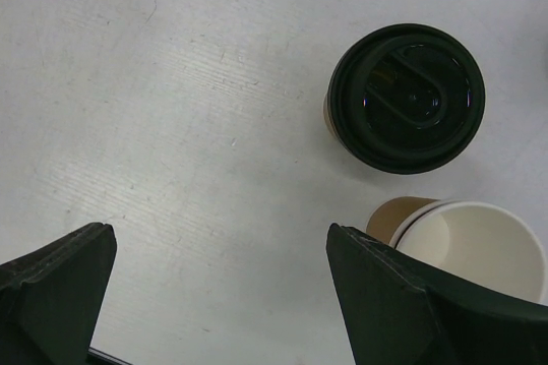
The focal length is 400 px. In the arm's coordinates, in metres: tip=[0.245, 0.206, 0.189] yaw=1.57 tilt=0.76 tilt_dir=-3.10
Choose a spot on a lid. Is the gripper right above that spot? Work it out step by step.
Lid: pixel (407, 92)
Where the gripper would land: (224, 161)
Error right in the picture: about 0.105 m
Error up in the picture: about 0.051 m
Picture right, in the arm's axes = (cos(yaw), sin(yaw)) = (cos(1.57), sin(1.57)) = (0.001, 1.000)
Picture up, in the arm's axes = (-sin(yaw), cos(yaw)) = (-1.000, 0.001)
Move = error right * picture right + error up * picture up = 0.105 * (0.001, 1.000) + 0.051 * (-1.000, 0.001) = (-0.051, 0.105) m
Goal = tip + move = (0.245, 0.206) + (-0.051, 0.105) = (0.194, 0.311) m
Length of the move = sqrt((-0.051)^2 + 0.105^2) = 0.117 m
Lined up (within 0.02 m)? 0.117 >= 0.02, so no
